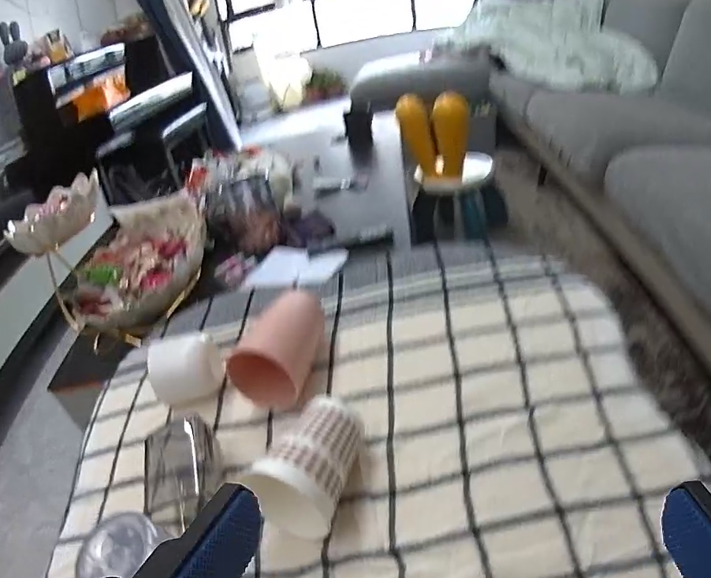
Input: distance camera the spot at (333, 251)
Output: around 875 mm
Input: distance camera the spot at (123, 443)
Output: around 463 mm
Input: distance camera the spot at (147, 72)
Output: around 3138 mm
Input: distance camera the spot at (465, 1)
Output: around 4079 mm
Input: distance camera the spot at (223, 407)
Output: around 474 mm
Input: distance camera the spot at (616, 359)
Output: around 393 mm
